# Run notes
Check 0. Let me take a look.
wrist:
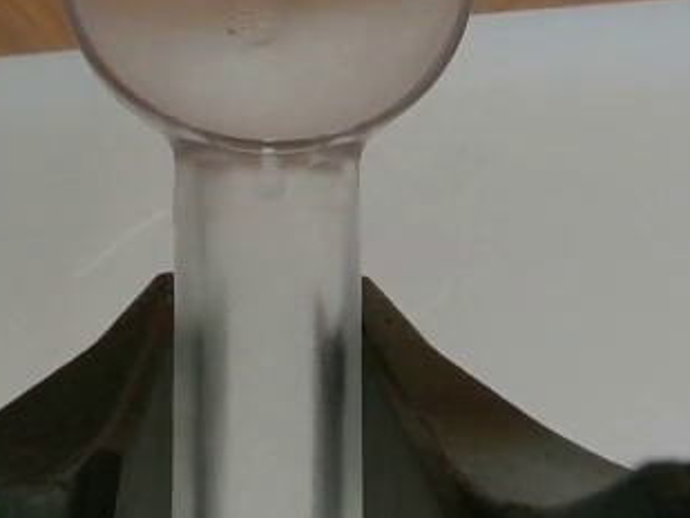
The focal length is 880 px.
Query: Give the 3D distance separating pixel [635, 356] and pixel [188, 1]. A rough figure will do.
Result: about 477 millimetres
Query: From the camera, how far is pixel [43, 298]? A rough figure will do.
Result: about 470 millimetres
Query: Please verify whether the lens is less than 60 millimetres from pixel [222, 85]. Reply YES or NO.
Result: NO
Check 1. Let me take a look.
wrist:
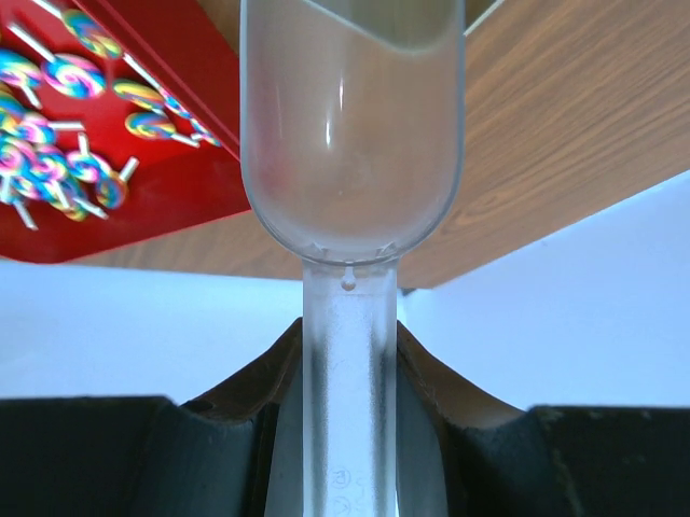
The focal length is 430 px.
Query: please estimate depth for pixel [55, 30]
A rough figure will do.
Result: about 185 millimetres
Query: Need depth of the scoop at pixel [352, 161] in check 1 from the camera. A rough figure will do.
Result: about 107 millimetres
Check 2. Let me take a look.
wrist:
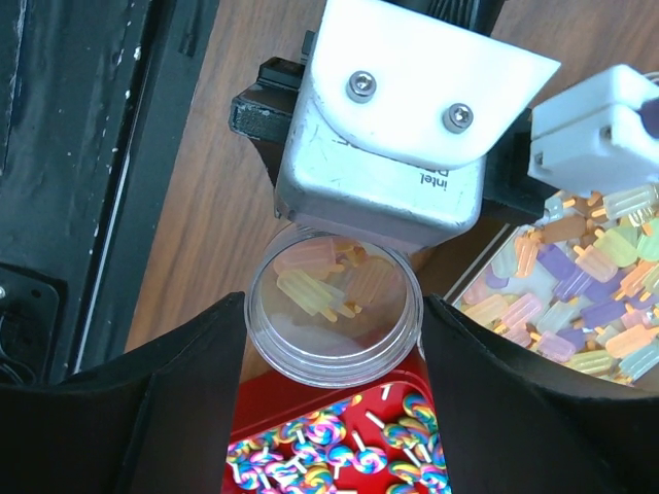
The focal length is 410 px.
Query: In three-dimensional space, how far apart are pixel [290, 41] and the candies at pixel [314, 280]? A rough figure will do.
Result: about 140 millimetres
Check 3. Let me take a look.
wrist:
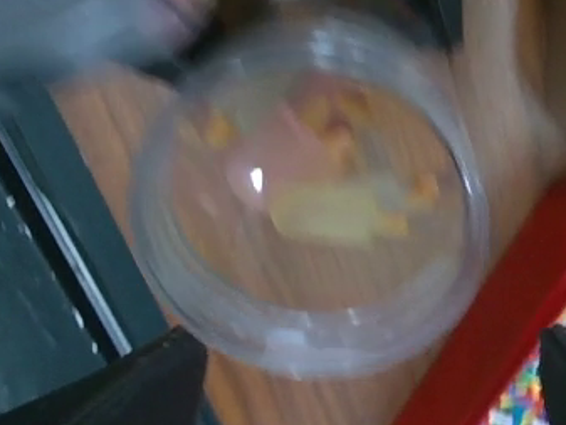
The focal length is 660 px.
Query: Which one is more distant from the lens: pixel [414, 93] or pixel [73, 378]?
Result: pixel [73, 378]
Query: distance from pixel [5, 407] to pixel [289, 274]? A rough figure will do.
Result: about 158 millimetres
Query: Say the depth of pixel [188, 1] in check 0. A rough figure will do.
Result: about 101 millimetres
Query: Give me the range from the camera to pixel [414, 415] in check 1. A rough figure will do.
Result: about 83 millimetres
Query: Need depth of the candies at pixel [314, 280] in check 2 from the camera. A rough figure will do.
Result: about 174 millimetres
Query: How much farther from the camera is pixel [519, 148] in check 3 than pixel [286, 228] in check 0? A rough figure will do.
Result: 117 millimetres
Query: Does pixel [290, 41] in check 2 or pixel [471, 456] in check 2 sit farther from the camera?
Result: pixel [290, 41] in check 2
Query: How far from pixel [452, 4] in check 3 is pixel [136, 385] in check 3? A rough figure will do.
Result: about 131 millimetres
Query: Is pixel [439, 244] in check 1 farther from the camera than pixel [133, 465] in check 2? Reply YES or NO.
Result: YES
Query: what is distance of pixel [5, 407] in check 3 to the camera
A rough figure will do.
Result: about 320 millimetres
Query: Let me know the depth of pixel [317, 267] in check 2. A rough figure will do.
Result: about 172 millimetres
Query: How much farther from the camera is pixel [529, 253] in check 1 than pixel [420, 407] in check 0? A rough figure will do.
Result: 460 millimetres
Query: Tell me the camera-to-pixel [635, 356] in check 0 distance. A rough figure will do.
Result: about 531 millimetres
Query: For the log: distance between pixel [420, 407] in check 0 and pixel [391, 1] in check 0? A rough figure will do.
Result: about 48 millimetres
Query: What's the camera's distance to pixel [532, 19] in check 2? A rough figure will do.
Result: about 217 millimetres
